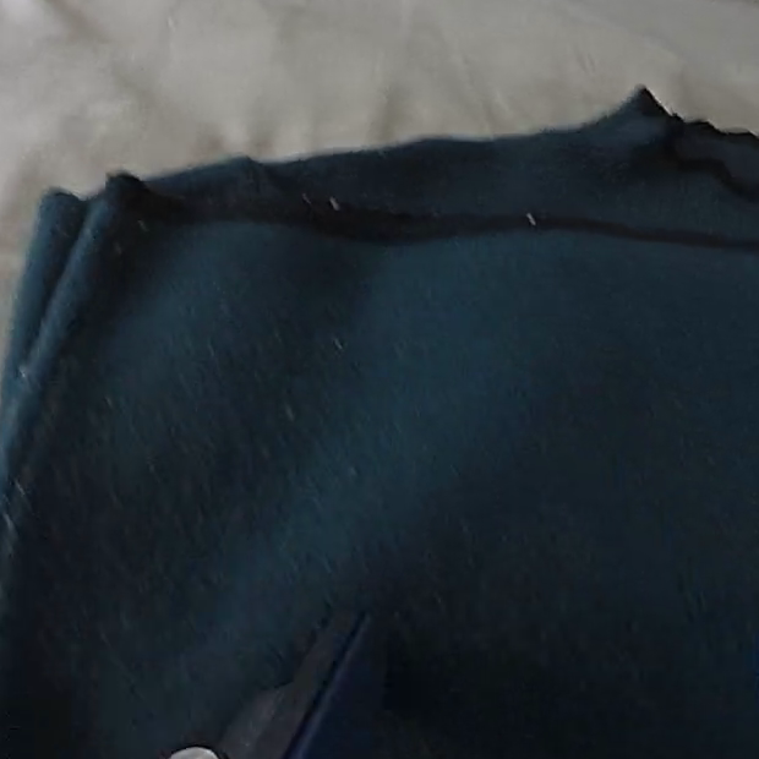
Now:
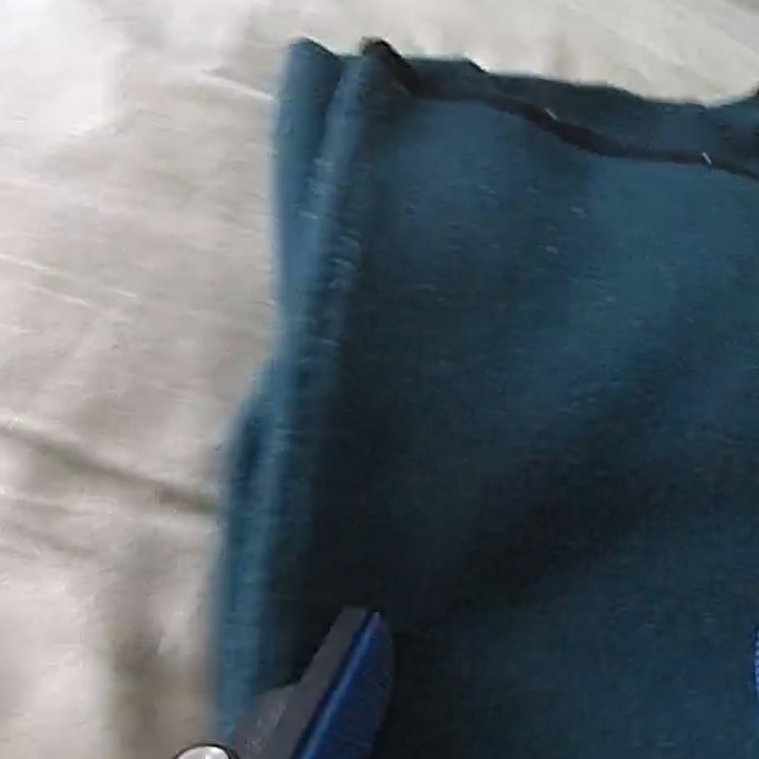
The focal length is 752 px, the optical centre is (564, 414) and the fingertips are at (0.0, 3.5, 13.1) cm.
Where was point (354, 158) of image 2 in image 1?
[57, 351]
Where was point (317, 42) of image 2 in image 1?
[67, 189]
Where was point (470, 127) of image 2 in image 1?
[219, 260]
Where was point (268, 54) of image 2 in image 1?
[31, 209]
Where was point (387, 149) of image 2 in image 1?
[103, 324]
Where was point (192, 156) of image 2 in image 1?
out of view
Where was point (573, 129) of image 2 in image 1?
[368, 218]
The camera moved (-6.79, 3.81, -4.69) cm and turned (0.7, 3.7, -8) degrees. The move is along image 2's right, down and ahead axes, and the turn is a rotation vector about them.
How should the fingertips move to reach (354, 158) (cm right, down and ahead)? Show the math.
In image 1: (57, 351)
Lens distortion: too large to triangulate
Depth ≈ 19.4 cm
Right of the camera ≈ -5.8 cm
Down from the camera ≈ -7.1 cm
Offset = (right, down, depth) - fingertips = (-5.8, -7.1, 19.4) - (0.0, 3.5, 13.1) = (-5.8, -10.6, 6.3) cm
Would the fingertips close on that exact spot? no
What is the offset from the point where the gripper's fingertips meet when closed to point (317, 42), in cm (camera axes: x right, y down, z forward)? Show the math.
In image 1: (67, 189)
Lens distortion: too large to triangulate
Depth ≈ 24.6 cm
Right of the camera ≈ -9.2 cm
Down from the camera ≈ -13.9 cm
Offset = (right, down, depth) - fingertips = (-9.2, -13.9, 24.6) - (0.0, 3.5, 13.1) = (-9.2, -17.4, 11.5) cm
Would the fingertips close on that exact spot? no
